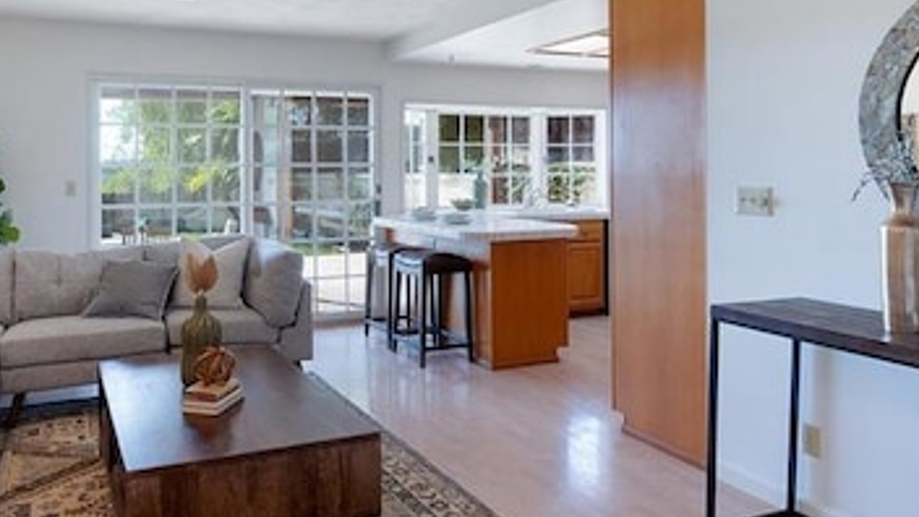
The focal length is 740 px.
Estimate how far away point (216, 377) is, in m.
2.645
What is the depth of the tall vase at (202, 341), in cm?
277.5
